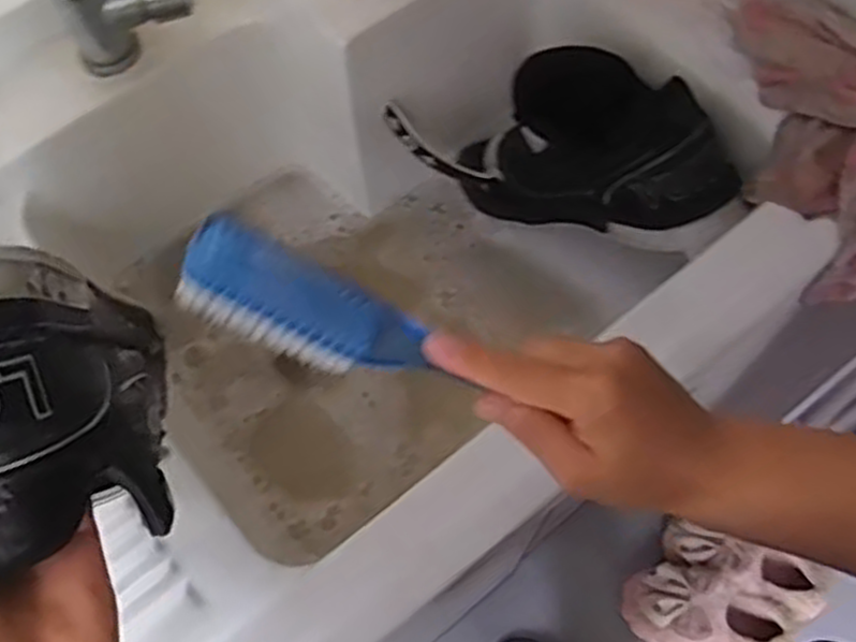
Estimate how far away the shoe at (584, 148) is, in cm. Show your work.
Edges: (383, 114), (743, 182)
Real span parallel to the image plane ~ 29.0 cm
Apparent span = sqrt((743 - 383)**2 + (182 - 114)**2) = 366 px
Focal length ~ 840 px
Distance from the camera = focal length * real span / apparent span = 840 * 29.0 / 366 = 66.6 cm
